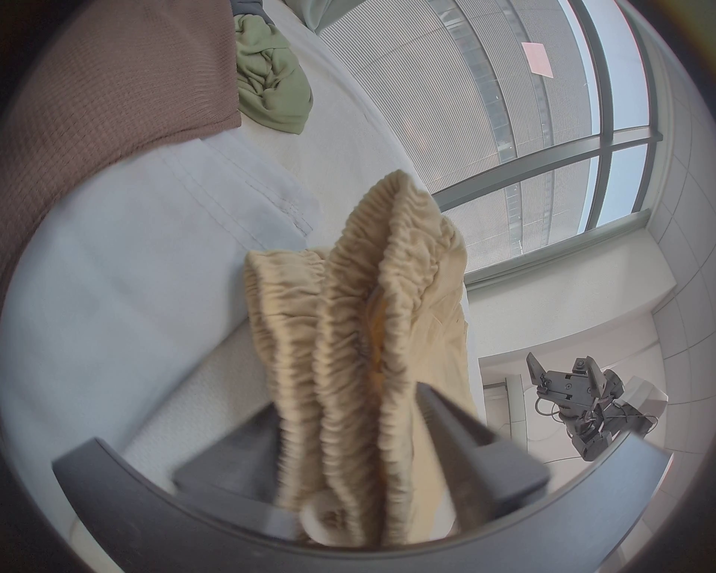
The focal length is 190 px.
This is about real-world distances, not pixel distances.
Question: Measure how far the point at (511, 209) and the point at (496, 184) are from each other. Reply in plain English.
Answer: Around 36.1 centimeters.

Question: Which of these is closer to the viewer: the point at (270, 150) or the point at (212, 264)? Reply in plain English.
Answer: The point at (212, 264) is closer to the camera.

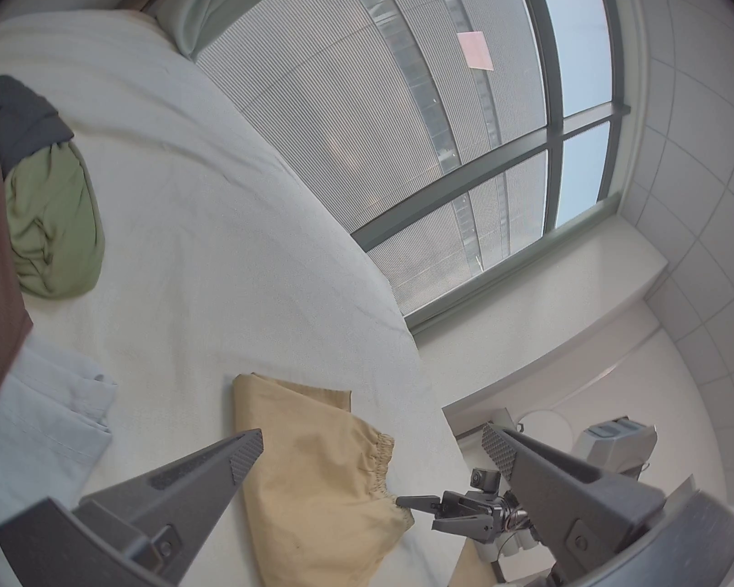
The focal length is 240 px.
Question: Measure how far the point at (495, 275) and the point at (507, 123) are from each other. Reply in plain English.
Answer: Around 119.2 centimeters.

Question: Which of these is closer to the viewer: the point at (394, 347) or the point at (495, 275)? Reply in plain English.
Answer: The point at (394, 347) is closer to the camera.

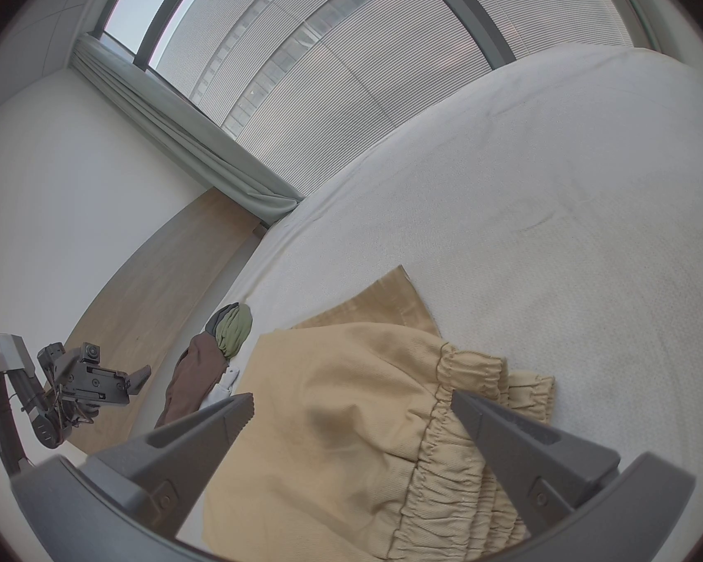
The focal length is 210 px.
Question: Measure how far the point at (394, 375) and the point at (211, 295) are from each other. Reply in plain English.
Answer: Around 108.9 centimeters.

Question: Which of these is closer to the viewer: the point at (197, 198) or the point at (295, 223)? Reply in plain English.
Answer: The point at (295, 223) is closer to the camera.

